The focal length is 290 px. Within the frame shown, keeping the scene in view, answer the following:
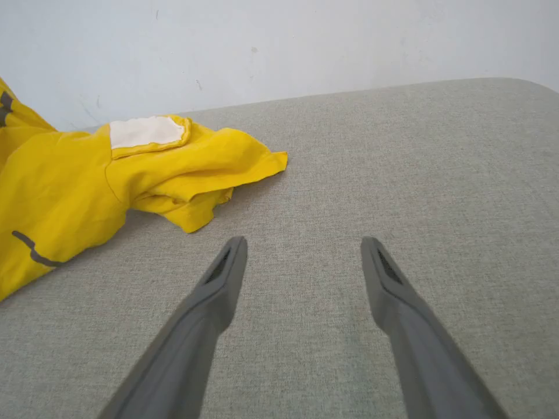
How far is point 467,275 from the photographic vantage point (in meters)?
0.166

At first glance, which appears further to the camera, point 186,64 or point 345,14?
point 186,64

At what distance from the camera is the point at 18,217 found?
0.211 metres

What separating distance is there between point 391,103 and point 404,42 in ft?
0.762

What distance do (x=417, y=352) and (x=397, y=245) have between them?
0.441 feet

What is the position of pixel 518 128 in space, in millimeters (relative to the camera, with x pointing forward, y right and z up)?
(270, 246, 83)

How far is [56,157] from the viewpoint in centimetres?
21.9

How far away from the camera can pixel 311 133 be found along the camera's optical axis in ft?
1.030

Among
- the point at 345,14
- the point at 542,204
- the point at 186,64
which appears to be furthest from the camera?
the point at 186,64

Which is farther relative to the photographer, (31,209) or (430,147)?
(430,147)

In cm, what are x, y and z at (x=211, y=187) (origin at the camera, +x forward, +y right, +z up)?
(22.1, -5.1, 1.7)

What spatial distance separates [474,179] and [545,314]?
11.5cm

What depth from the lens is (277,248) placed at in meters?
0.204

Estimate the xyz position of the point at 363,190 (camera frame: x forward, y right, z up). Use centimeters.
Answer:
(23.0, 6.8, 1.5)

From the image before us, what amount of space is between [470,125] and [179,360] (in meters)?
0.334

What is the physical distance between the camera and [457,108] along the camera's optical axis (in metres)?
0.317

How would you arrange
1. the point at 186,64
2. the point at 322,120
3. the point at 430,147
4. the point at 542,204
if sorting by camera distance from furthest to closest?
the point at 186,64 > the point at 322,120 > the point at 430,147 > the point at 542,204

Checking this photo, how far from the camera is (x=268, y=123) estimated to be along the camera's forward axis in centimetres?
35.3

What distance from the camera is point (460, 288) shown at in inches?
6.34

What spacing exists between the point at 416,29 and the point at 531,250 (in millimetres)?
469

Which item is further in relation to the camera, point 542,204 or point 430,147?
point 430,147

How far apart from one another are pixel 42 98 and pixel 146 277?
66.3cm

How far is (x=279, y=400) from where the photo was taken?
144mm
